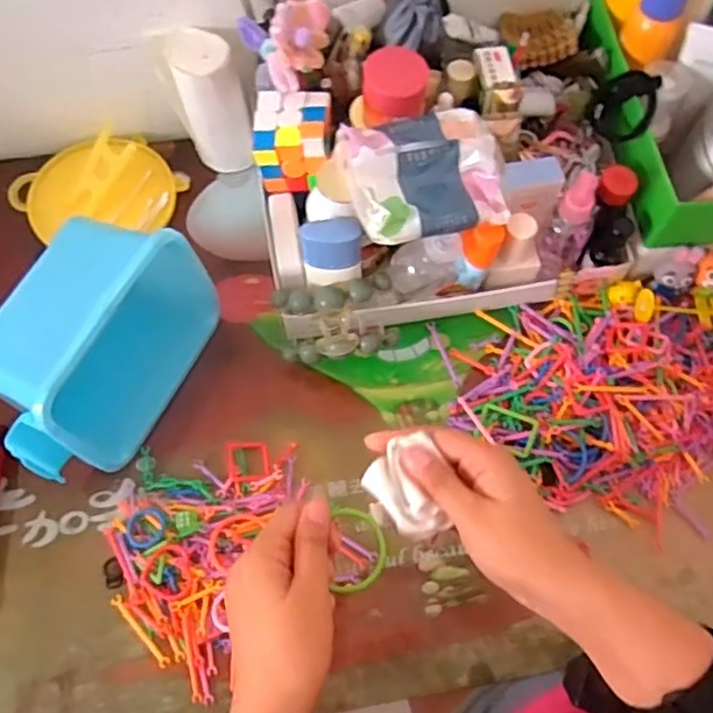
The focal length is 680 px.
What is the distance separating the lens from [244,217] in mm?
644

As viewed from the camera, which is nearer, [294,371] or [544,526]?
[544,526]

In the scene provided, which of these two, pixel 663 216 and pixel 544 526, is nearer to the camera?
pixel 544 526

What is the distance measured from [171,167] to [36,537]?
1.179 feet

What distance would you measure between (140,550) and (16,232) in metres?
0.33

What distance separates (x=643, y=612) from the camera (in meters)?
0.35

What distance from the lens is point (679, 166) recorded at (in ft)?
1.83

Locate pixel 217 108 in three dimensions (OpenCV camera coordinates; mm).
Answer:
(-117, -208, 578)

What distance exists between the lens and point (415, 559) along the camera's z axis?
52.1 centimetres

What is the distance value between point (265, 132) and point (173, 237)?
4.22 inches

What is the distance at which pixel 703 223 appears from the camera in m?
0.52

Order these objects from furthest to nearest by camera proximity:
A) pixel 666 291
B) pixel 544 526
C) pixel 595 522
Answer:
1. pixel 666 291
2. pixel 595 522
3. pixel 544 526

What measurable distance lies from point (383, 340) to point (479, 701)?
0.917 feet

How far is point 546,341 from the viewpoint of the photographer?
0.56m

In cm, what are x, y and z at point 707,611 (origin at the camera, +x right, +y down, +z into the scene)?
(26.1, 18.9, 49.5)

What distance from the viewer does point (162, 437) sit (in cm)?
55.9

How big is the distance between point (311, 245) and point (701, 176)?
1.033 ft

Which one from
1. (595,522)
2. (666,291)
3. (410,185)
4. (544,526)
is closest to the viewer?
(544,526)

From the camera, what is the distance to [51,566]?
52.6 cm

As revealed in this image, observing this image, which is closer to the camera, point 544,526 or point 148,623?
point 544,526

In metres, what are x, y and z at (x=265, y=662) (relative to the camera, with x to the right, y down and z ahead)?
(-0.047, 0.158, 0.348)

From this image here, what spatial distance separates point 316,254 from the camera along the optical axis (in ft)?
1.70

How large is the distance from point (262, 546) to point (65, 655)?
23.1 centimetres
